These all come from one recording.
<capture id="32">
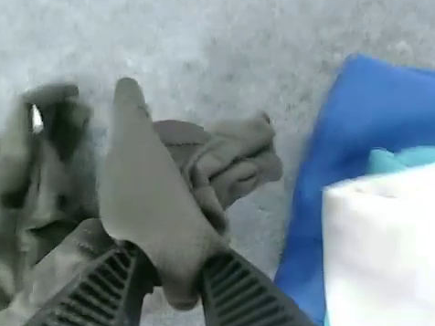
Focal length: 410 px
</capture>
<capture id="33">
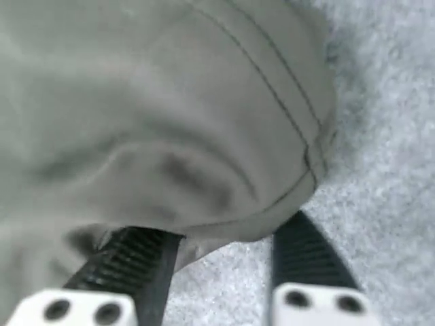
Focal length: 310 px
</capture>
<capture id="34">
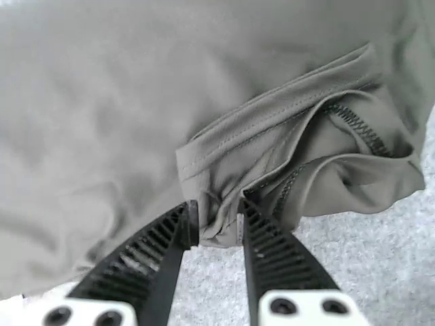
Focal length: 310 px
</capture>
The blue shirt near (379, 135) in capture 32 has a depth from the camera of 0.213 m.
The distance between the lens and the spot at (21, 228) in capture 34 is 0.194 m.
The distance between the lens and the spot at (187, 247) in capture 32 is 0.114 m.
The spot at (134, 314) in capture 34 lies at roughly 0.071 m from the camera.
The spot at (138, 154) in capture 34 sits 0.175 m from the camera.
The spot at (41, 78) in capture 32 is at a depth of 0.284 m.
